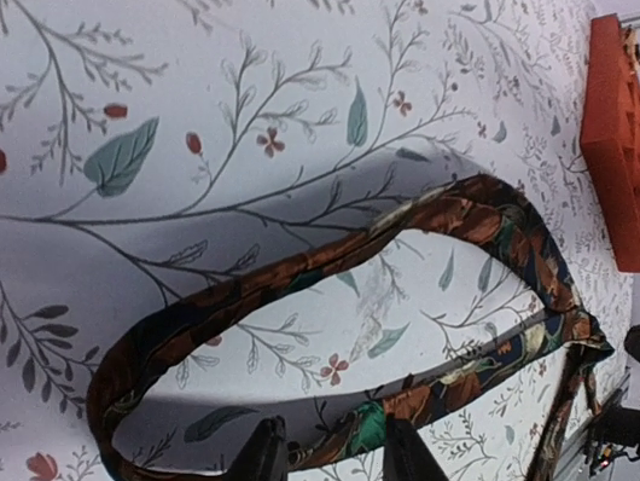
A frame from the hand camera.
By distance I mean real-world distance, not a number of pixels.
From point (562, 462), how far is point (97, 277)? Round it. Use a full sentence.
Taking depth into account, point (562, 462) and point (97, 277) are 53 cm apart.

Which one's further back, point (173, 209) or point (562, 462)? Use a full sentence.
Between point (173, 209) and point (562, 462), the one lying at greater depth is point (562, 462).

Does point (13, 355) sit beyond the 21 cm mark from the camera? (Y/N)
N

Now find how far point (272, 448) is from point (222, 125). Round it. Use a full sentence.
The direct distance between point (222, 125) and point (272, 448) works out to 11 cm.

Farther one, point (512, 172) or point (272, 448)? Use a full sentence.
When point (512, 172) and point (272, 448) are compared by camera distance, the farther is point (512, 172).

